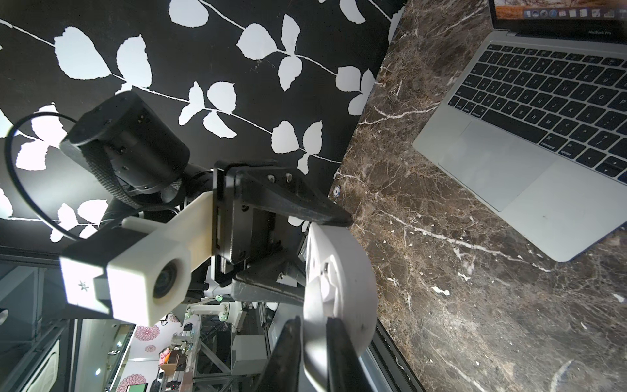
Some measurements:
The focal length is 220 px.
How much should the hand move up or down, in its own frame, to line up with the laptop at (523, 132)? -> up 32 millimeters
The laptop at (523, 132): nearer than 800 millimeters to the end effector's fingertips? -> yep
